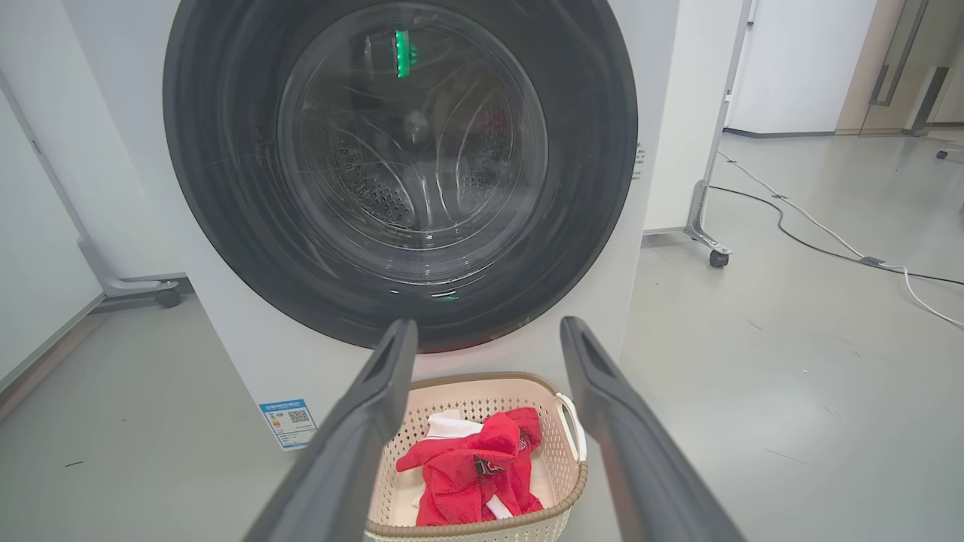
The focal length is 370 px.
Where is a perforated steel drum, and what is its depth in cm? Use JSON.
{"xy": [392, 196], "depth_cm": 46.6}
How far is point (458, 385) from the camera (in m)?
0.550
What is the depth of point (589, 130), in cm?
38.4
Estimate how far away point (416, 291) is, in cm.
45.6
